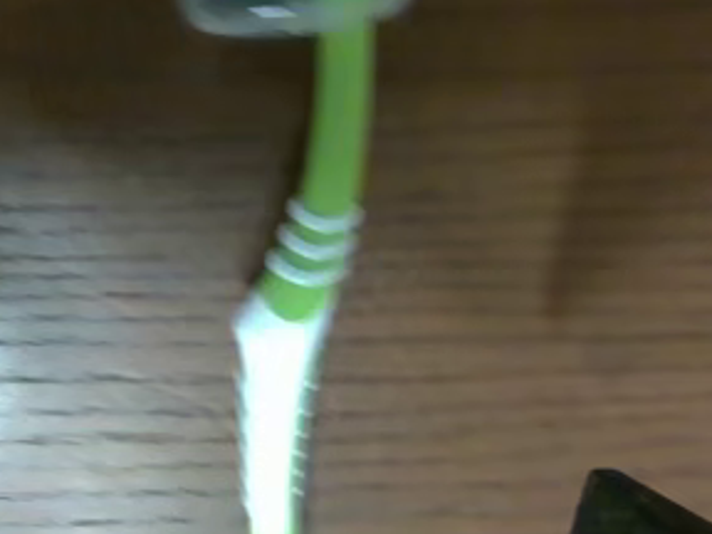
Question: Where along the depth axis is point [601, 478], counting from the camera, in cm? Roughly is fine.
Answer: 10

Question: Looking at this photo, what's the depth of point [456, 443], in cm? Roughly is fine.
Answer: 13

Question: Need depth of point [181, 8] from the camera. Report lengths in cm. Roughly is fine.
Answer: 9

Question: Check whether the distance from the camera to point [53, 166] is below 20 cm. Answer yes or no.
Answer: yes

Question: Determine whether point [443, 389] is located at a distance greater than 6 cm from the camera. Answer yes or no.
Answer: yes

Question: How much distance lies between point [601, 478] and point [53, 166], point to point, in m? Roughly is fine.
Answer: 0.07

